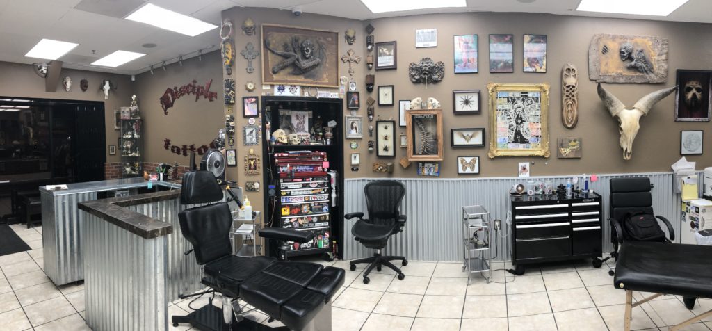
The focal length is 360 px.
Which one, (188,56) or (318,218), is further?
(188,56)

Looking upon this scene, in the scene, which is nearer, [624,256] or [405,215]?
[624,256]

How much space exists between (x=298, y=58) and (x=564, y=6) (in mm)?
3193

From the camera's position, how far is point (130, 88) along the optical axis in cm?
773

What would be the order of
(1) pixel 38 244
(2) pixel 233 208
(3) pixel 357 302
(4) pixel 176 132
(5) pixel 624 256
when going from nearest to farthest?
(5) pixel 624 256 < (3) pixel 357 302 < (2) pixel 233 208 < (1) pixel 38 244 < (4) pixel 176 132

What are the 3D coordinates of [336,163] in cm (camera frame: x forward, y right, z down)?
(488, -27, -2)

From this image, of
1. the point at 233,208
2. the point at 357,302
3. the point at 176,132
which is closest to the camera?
the point at 357,302

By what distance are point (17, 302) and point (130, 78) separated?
5.43m

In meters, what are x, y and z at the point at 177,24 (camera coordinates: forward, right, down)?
(4.64, -2.28, -1.80)

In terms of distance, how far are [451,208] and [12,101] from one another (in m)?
7.90

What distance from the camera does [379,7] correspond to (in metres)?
4.32

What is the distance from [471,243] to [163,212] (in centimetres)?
326

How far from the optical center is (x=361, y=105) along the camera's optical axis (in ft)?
15.4

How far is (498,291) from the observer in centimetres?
374

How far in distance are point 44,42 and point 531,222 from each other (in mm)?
7102

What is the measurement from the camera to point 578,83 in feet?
15.1

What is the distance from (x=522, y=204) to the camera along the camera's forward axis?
4.14 meters

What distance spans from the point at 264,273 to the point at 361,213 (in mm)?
1982

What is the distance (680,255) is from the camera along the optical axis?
2.86m

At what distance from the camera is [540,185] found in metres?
4.50

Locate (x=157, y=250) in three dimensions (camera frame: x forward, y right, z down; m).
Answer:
(2.27, -1.24, 0.53)

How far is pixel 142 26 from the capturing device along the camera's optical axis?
468cm
